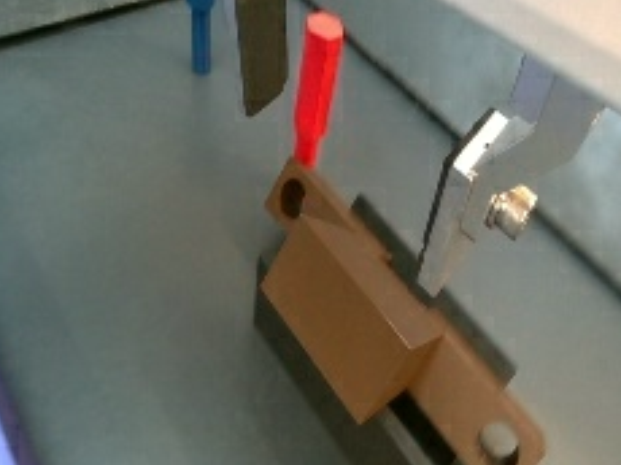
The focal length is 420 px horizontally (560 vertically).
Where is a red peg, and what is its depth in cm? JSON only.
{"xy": [325, 31], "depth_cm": 23.8}
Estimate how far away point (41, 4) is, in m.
0.35
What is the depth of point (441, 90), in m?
0.39
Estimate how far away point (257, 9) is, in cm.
14.7
